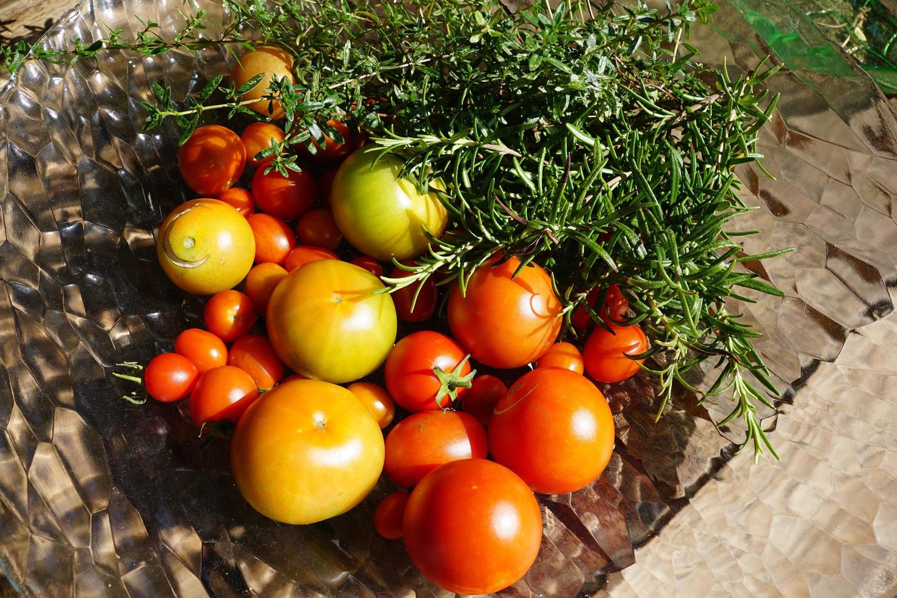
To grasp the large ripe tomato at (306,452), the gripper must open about 6.6 cm.
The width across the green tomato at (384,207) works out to 5.8 cm.
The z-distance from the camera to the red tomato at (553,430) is 36.8 cm.
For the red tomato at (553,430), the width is 5.8 cm.
